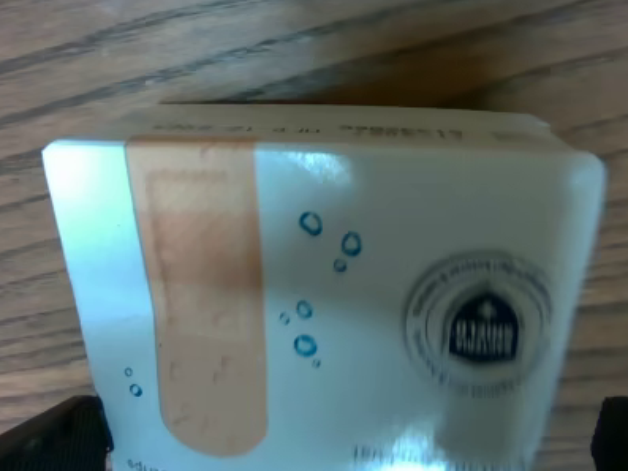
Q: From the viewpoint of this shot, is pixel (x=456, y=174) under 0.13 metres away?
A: yes
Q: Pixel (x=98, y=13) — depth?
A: 0.101 metres
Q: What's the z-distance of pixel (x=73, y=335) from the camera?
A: 0.129 metres
